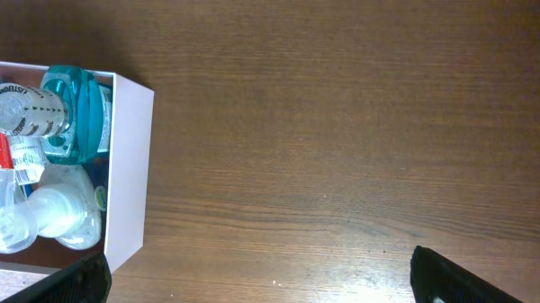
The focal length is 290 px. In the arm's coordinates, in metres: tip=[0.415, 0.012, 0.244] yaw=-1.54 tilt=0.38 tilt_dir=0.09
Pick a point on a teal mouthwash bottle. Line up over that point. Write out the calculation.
Teal mouthwash bottle: pixel (60, 112)
Where the gripper would land: (256, 180)
Offset right in the image ~ -0.137 m
Offset up in the image ~ 0.063 m
Image right, in the arm's axes = (cos(yaw), sin(yaw)) = (cos(-1.54), sin(-1.54)) = (0.031, -1.000)
Image up, in the arm's axes = (-sin(yaw), cos(yaw)) = (1.000, 0.031)
Move = offset right * image right + offset up * image up = -0.137 * (0.031, -1.000) + 0.063 * (1.000, 0.031) = (0.059, 0.139) m
Goal = tip + move = (0.415, 0.012) + (0.059, 0.139) = (0.474, 0.151) m
Distance to move = sqrt(0.059**2 + 0.139**2) = 0.151 m
Lined up before the move (within 0.02 m)? 0.151 >= 0.02, so no
